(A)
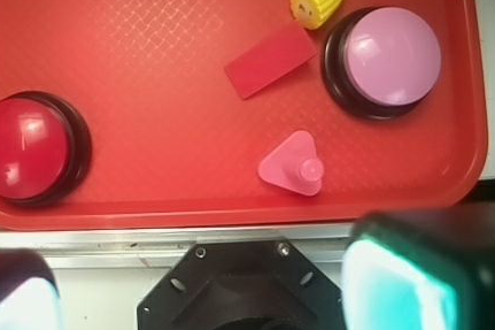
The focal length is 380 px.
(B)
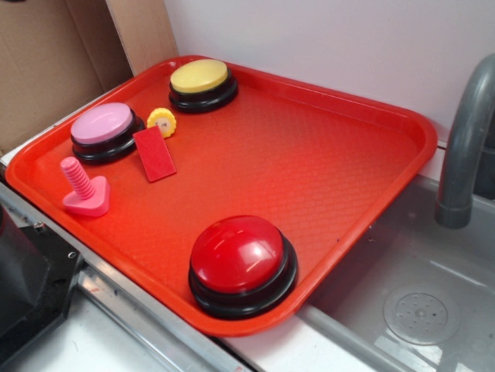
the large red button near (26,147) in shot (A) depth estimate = 0.262 meters.
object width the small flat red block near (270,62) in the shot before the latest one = 0.032 meters.
